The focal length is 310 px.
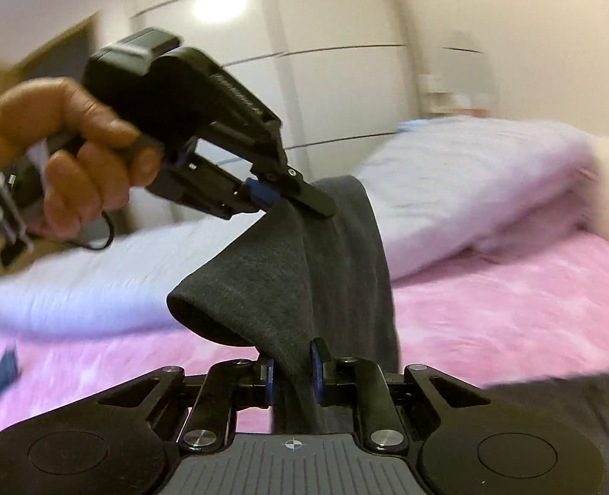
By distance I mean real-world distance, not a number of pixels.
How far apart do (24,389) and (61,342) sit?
0.183 m

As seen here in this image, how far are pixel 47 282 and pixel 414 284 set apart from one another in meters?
1.001

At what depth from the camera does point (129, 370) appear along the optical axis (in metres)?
0.482

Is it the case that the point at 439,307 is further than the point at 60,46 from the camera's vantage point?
No

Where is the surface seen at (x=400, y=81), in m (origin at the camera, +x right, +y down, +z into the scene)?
(0.615, -1.049, 1.747)

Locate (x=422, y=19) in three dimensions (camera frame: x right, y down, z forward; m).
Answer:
(0.778, -1.462, 1.551)

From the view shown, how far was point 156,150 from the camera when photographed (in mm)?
167

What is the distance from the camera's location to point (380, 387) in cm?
7.7

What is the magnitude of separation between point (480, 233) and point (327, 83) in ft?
4.950

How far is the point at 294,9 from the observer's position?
152.4cm

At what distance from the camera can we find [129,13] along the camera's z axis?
1.371 m

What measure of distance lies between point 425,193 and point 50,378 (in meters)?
0.902

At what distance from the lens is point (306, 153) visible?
6.156 feet

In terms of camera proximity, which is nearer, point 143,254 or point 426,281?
point 426,281

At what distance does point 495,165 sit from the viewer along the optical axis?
57.2 centimetres

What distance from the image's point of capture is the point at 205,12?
1456 millimetres

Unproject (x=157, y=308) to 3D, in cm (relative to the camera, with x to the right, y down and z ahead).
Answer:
(-29.8, 12.3, 59.2)

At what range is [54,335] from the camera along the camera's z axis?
597 millimetres

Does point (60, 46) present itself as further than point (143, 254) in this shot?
Yes

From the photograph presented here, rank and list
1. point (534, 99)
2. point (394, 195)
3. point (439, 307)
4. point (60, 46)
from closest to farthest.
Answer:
point (439, 307) → point (394, 195) → point (534, 99) → point (60, 46)

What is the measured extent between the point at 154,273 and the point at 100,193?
20.81 inches

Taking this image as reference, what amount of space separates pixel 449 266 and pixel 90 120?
656 mm

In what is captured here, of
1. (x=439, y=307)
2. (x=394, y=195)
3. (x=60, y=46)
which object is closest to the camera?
(x=439, y=307)
